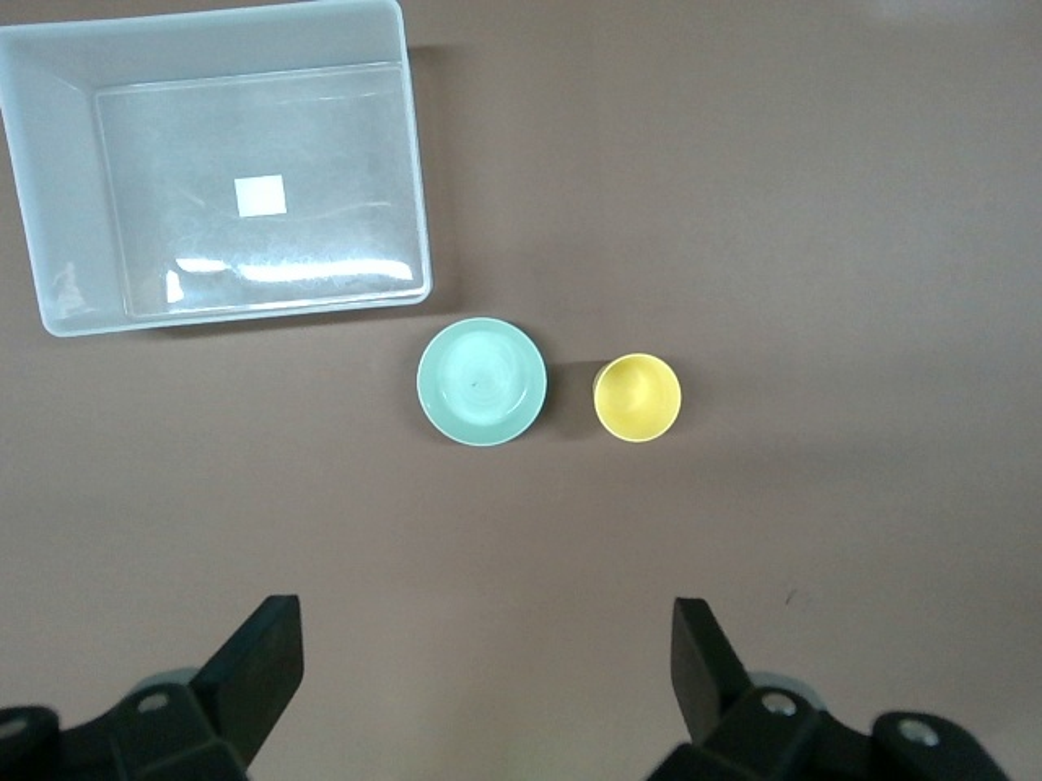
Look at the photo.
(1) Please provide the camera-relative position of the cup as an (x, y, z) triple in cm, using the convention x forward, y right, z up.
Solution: (61.4, 10.8, -0.2)
